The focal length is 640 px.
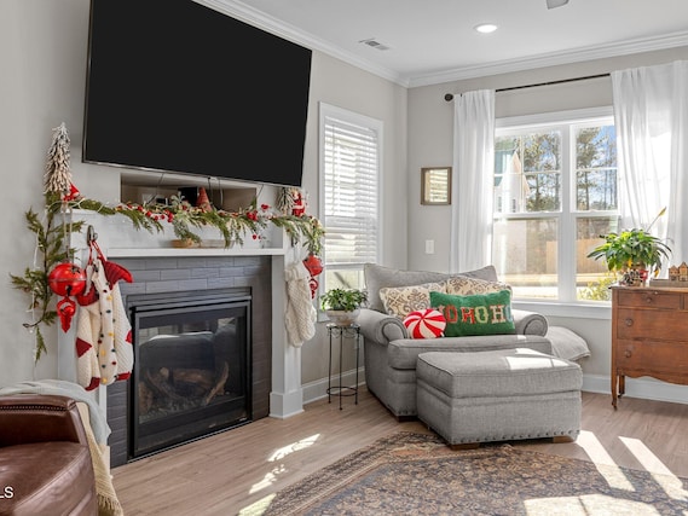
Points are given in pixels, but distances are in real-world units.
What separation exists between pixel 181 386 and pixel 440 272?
2.60 meters

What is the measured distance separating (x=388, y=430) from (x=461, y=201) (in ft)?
7.30

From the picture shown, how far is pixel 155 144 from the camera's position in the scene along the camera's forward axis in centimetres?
327

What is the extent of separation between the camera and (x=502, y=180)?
5.27 metres

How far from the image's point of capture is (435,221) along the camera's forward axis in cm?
555

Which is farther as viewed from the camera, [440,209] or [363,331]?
[440,209]

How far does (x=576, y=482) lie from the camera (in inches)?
117

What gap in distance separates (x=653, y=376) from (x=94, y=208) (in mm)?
3506

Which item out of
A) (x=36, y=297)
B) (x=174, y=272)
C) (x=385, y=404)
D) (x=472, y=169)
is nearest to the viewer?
(x=36, y=297)

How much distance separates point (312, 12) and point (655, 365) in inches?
124

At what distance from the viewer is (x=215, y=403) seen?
3841mm

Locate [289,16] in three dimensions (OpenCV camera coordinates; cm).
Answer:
(-35, -154, 411)

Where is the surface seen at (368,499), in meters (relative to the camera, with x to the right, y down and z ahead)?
(0.11, 1.05, 2.78)

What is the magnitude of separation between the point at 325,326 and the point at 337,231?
2.38 ft

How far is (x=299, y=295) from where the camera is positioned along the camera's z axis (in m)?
4.09

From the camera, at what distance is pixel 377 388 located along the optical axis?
4.41 metres

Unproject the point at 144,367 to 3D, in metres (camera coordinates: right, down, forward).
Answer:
(-1.07, 0.59, 3.47)

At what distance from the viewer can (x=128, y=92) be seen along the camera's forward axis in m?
3.12

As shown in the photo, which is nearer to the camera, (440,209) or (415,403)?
(415,403)

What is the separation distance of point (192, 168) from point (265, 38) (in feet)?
3.14

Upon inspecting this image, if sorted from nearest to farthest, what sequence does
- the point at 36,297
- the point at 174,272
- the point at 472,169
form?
the point at 36,297 → the point at 174,272 → the point at 472,169

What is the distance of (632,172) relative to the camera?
451 centimetres

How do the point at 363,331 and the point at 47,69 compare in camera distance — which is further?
the point at 363,331
